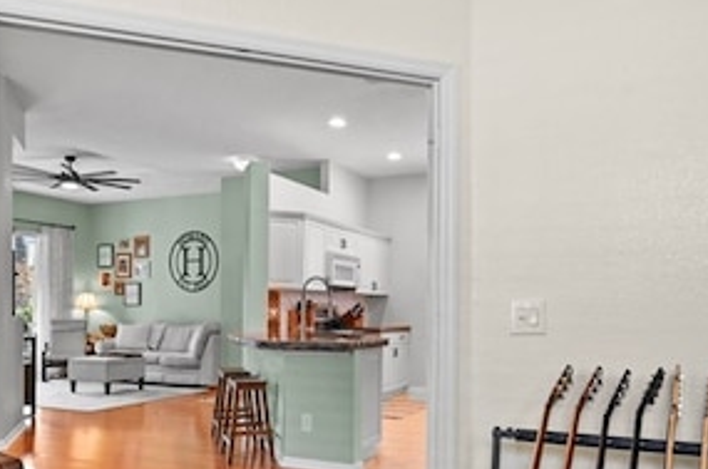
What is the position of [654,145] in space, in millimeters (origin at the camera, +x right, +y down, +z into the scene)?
(1019, -290, 2353)

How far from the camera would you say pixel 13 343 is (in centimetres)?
550

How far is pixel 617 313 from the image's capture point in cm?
233

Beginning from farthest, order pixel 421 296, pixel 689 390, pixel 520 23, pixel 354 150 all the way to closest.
pixel 421 296
pixel 354 150
pixel 520 23
pixel 689 390

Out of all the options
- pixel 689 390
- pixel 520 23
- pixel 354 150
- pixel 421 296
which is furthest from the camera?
pixel 421 296

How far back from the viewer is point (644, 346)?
7.47ft

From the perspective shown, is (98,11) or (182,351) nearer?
(98,11)

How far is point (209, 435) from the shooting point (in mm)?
5672

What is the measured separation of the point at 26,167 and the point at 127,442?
422 centimetres

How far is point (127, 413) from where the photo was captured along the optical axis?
6816mm

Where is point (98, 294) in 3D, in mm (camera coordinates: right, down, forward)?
(-3898, 957, 10360)

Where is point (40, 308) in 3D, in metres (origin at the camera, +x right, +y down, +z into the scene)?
(-4.55, 1.13, 9.87)

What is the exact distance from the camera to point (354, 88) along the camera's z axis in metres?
5.20

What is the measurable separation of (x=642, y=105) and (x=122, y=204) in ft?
30.1

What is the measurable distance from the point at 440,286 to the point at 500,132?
613 mm

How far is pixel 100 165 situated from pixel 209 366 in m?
2.90

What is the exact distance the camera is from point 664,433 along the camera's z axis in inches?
87.7

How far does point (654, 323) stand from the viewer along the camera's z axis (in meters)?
2.27

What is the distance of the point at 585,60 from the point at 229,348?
7092 millimetres

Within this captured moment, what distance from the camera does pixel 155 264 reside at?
10.0 meters

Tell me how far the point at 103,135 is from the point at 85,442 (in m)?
2.94

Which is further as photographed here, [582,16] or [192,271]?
[192,271]
